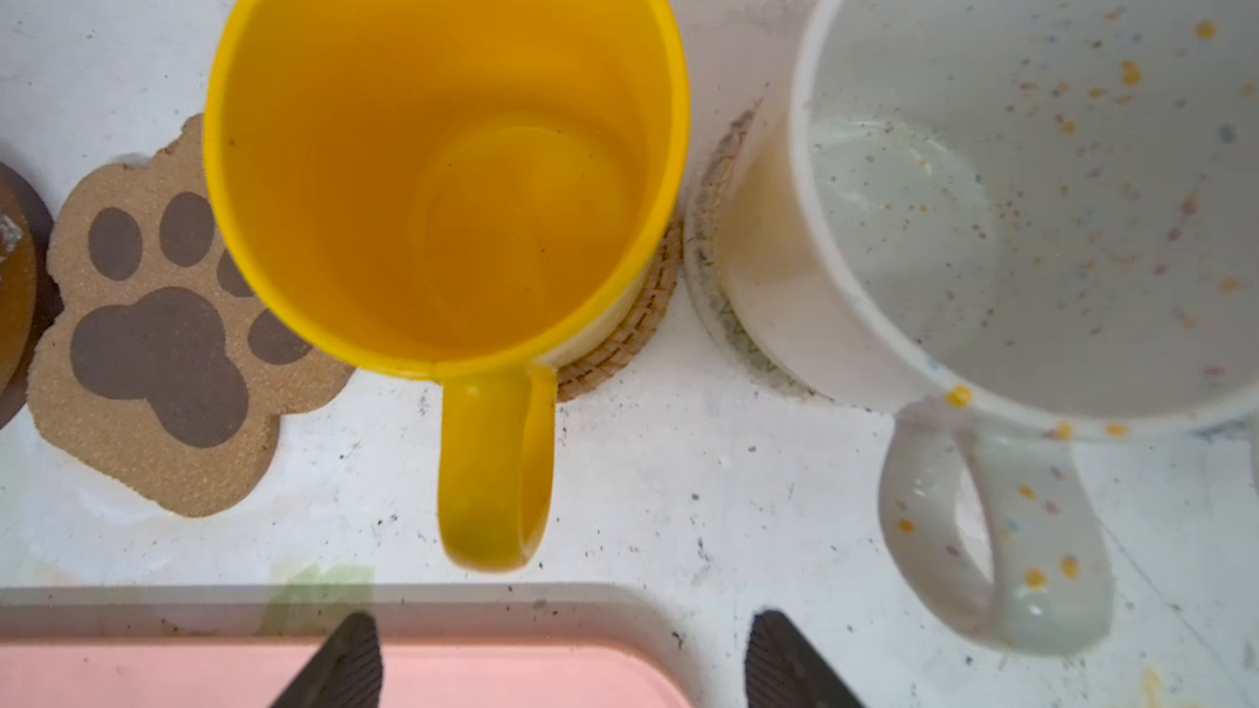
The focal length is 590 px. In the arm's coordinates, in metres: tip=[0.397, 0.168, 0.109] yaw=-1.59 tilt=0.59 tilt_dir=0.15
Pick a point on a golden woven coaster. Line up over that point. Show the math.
Golden woven coaster: pixel (625, 350)
Where the gripper would land: (590, 512)
Offset right in the image ≈ 0.012 m
Offset up in the image ≈ 0.048 m
Image right, in the arm's axes = (cos(yaw), sin(yaw)) = (cos(-1.59), sin(-1.59)) = (-0.019, -1.000)
Image up, in the arm's axes = (-sin(yaw), cos(yaw)) = (1.000, -0.019)
Move = offset right * image right + offset up * image up = 0.012 * (-0.019, -1.000) + 0.048 * (1.000, -0.019) = (0.048, -0.013) m
Target = tip + move = (0.397, 0.168) + (0.048, -0.013) = (0.445, 0.155) m
Distance to move = sqrt(0.048^2 + (-0.013)^2) = 0.050 m
Lined up to begin with (within 0.02 m)? 0.050 >= 0.02, so no
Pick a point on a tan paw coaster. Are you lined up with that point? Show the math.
Tan paw coaster: pixel (155, 336)
Where the gripper would land: (590, 512)
Offset right in the image ≈ -0.147 m
Offset up in the image ≈ 0.055 m
Image right, in the arm's axes = (cos(yaw), sin(yaw)) = (cos(-1.59), sin(-1.59)) = (-0.019, -1.000)
Image up, in the arm's axes = (-sin(yaw), cos(yaw)) = (1.000, -0.019)
Move = offset right * image right + offset up * image up = -0.147 * (-0.019, -1.000) + 0.055 * (1.000, -0.019) = (0.058, 0.146) m
Target = tip + move = (0.397, 0.168) + (0.058, 0.146) = (0.455, 0.314) m
Distance to move = sqrt(0.058^2 + 0.146^2) = 0.157 m
Lined up (within 0.02 m)? 0.157 >= 0.02, so no
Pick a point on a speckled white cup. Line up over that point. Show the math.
Speckled white cup: pixel (1087, 134)
Where the gripper would land: (590, 512)
Offset right in the image ≈ 0.119 m
Offset up in the image ≈ 0.091 m
Image right, in the arm's axes = (cos(yaw), sin(yaw)) = (cos(-1.59), sin(-1.59)) = (-0.019, -1.000)
Image up, in the arm's axes = (-sin(yaw), cos(yaw)) = (1.000, -0.019)
Move = offset right * image right + offset up * image up = 0.119 * (-0.019, -1.000) + 0.091 * (1.000, -0.019) = (0.089, -0.121) m
Target = tip + move = (0.397, 0.168) + (0.089, -0.121) = (0.486, 0.047) m
Distance to move = sqrt(0.089^2 + (-0.121)^2) = 0.150 m
Lined up to begin with (within 0.02 m)? 0.150 >= 0.02, so no
